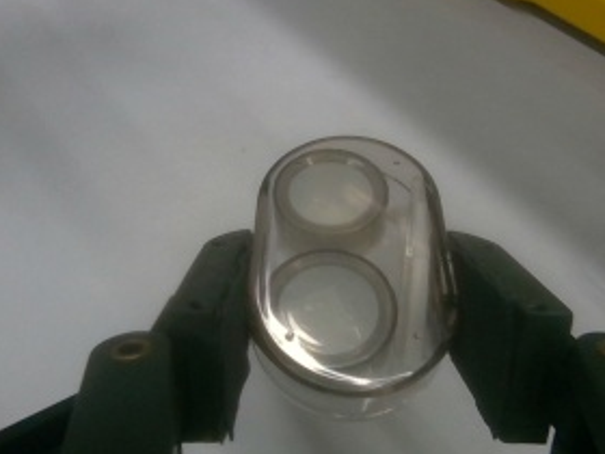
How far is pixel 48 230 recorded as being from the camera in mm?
171

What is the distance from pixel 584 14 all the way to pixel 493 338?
188 millimetres

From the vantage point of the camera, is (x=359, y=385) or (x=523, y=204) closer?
(x=359, y=385)

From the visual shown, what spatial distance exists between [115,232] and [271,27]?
12.2cm

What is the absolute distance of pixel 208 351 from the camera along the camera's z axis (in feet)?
0.22

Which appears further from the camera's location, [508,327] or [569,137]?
[569,137]

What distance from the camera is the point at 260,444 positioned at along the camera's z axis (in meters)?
0.14

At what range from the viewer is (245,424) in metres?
0.14

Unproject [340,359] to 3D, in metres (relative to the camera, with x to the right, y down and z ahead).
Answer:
(0.006, 0.021, 0.074)

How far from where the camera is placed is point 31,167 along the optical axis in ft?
0.61

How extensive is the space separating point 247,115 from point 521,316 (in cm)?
15.1

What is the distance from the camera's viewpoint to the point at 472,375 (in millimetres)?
82

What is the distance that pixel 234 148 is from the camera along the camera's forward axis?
188 mm

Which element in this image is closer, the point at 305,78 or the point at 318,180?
the point at 318,180

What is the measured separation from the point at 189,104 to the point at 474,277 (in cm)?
15.4

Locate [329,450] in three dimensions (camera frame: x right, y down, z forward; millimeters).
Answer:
(8, 64, 134)

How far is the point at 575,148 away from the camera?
185 millimetres
